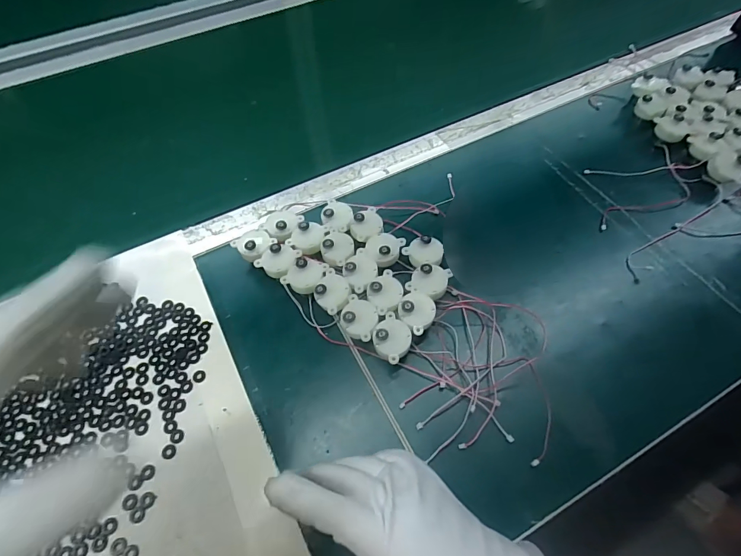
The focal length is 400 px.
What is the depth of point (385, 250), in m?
0.369
